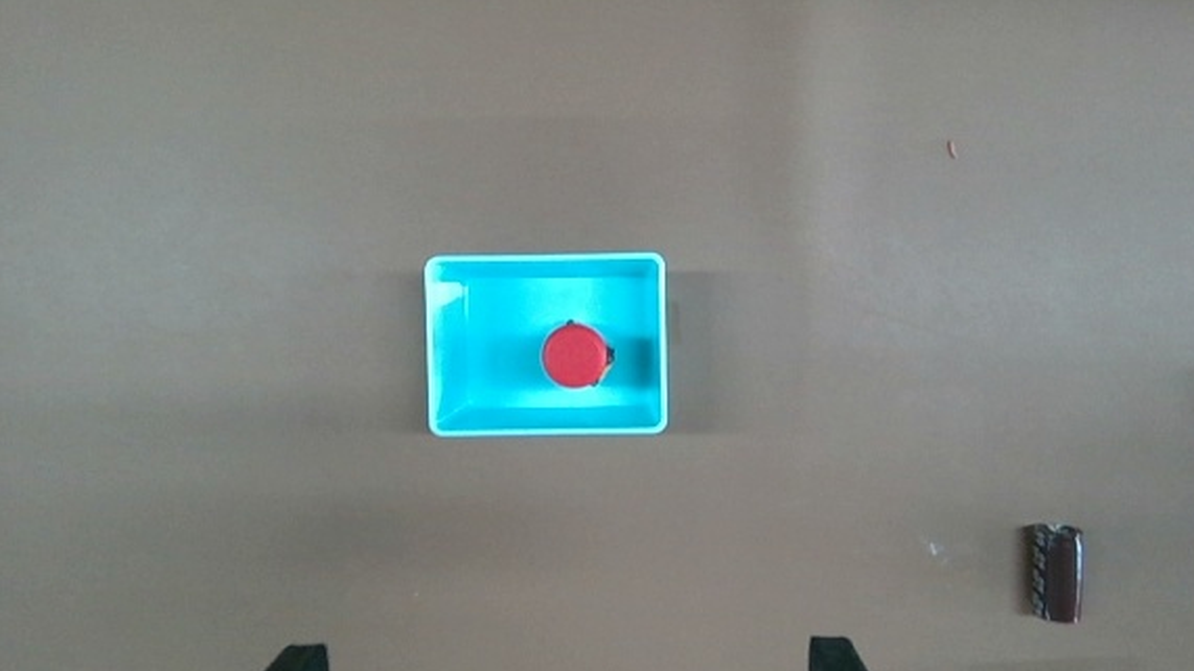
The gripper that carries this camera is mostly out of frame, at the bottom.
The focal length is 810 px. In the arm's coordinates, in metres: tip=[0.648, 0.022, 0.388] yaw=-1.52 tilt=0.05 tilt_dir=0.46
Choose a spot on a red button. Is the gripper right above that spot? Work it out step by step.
Red button: pixel (573, 356)
Where the gripper would land: (620, 433)
Gap right in the picture ≈ -0.027 m
Gap up in the picture ≈ 0.048 m
Picture right, in the arm's axes = (cos(yaw), sin(yaw)) = (cos(-1.52), sin(-1.52)) = (0.051, -0.999)
Picture up, in the arm's axes = (-sin(yaw), cos(yaw)) = (0.999, 0.051)
Move = gap right × picture right + gap up × picture up = -0.027 × (0.051, -0.999) + 0.048 × (0.999, 0.051) = (0.047, 0.029) m
Goal = tip + move = (0.648, 0.022) + (0.047, 0.029) = (0.695, 0.051) m
Length of the move = √(0.047² + 0.029²) = 0.055 m
Lined up (within 0.02 m)? 0.055 ≥ 0.02, so no
